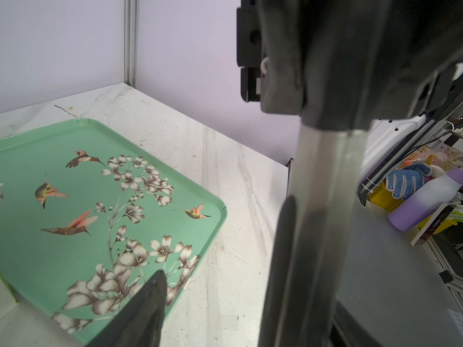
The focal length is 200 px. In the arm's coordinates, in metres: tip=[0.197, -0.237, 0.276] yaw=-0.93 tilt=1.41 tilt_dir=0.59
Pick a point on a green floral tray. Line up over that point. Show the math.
Green floral tray: at (24, 255)
Going straight down, the gripper lands at: (234, 283)
Gap right in the picture ≈ -0.235 m
Gap up in the picture ≈ 0.113 m
Picture right, in the arm's axes = (cos(yaw), sin(yaw)) = (cos(-0.93), sin(-0.93)) = (0.598, -0.802)
Picture up, in the arm's axes = (-sin(yaw), cos(yaw)) = (0.802, 0.598)
Move = gap right × picture right + gap up × picture up = -0.235 × (0.598, -0.802) + 0.113 × (0.802, 0.598) = (-0.050, 0.256) m
New position = tip + move = (0.197, -0.237) + (-0.050, 0.256) = (0.147, 0.019) m
Distance to move = √((-0.050)² + 0.256²) = 0.261 m
Lined up before moving (within 0.02 m)? 0.261 ≥ 0.02, so no
